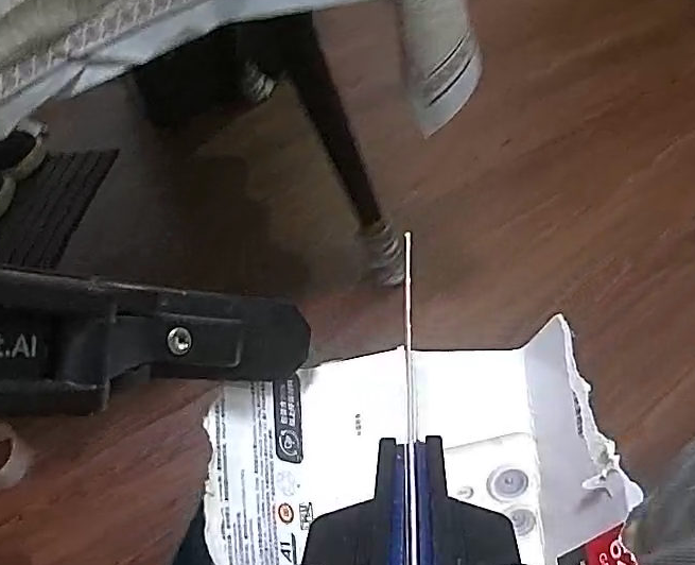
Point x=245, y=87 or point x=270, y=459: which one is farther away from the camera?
It's point x=245, y=87.
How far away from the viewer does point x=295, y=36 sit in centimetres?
Estimated at 61.3 cm.
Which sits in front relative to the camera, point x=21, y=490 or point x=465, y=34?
Point x=465, y=34 is nearer.
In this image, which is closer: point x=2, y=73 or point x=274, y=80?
Point x=2, y=73, by the look of it.
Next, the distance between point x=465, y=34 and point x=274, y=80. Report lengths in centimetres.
About 77.8 cm apart.
